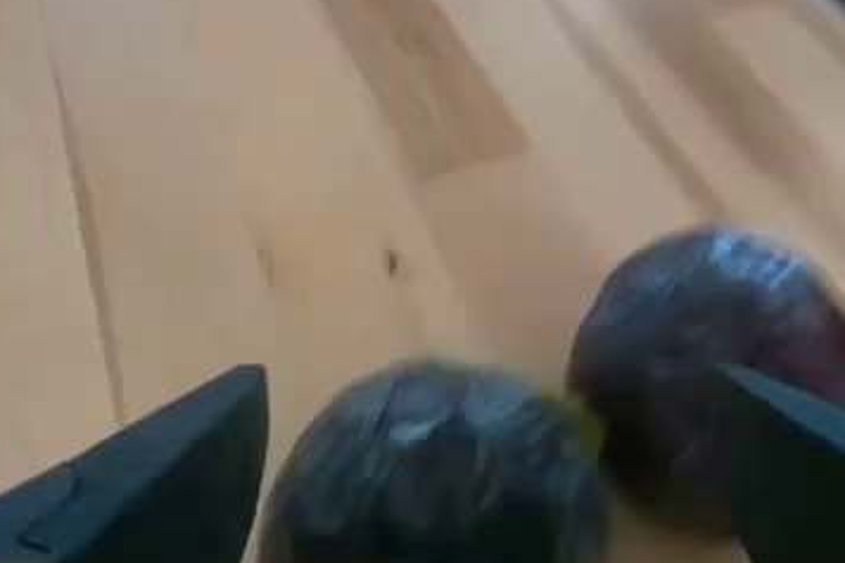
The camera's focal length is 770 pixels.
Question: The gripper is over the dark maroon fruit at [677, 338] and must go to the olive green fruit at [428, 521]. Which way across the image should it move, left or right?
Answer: Left.

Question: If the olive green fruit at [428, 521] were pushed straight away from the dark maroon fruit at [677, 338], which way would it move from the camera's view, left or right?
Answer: Left.

